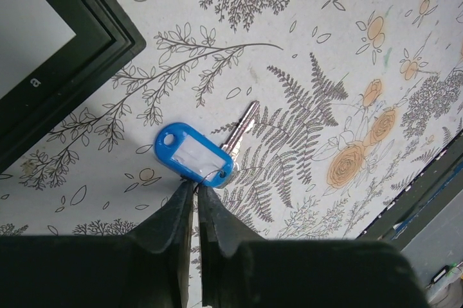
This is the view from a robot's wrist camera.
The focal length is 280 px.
### Answer left or right: which side of the silver key is the hand on in the photo?
left

### What displacement of the silver key at 230,147, in camera-frame left/right, up/down and forward/back, would make it coincide with the bright blue plastic tag at 192,156? Answer in millimeters. Count right and down and forward as positive.
-20, 5, -13

